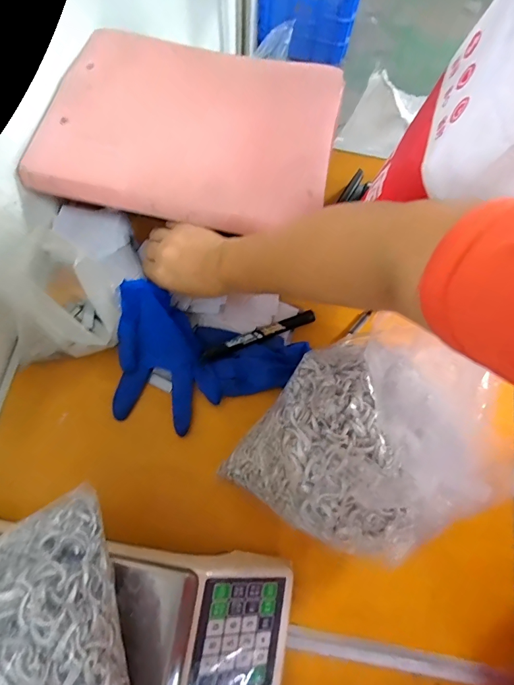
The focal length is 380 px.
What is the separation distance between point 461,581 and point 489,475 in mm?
252

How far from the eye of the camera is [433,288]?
20.8 centimetres

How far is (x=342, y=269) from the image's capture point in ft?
0.87

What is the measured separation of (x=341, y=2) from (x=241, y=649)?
1.78 metres

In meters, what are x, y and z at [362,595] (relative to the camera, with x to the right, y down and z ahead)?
(0.112, 0.269, 0.409)

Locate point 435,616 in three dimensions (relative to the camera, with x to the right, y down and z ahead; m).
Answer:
(0.188, 0.288, 0.404)

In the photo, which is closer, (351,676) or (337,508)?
(337,508)

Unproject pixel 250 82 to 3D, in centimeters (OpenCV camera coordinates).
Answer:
(-0.7, -30.3, 44.8)

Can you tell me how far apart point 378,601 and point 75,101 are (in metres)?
0.64

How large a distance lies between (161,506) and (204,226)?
30.5 cm

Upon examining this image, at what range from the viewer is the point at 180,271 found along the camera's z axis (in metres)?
0.39

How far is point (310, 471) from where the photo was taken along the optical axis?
11.99 inches

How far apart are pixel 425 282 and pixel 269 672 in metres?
0.36

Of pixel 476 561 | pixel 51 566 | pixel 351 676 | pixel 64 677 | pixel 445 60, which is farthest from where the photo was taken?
pixel 445 60

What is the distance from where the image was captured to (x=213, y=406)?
0.45m

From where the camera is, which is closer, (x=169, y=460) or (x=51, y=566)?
(x=51, y=566)

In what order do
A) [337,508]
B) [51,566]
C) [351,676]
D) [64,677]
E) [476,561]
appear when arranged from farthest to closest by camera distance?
1. [476,561]
2. [351,676]
3. [337,508]
4. [51,566]
5. [64,677]

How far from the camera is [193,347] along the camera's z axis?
44.0 centimetres

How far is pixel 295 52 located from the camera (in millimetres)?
1494

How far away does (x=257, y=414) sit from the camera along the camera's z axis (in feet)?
1.48

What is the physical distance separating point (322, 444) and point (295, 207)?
0.25 meters

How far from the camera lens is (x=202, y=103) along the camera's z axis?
44.5 cm

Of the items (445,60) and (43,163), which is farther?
(445,60)
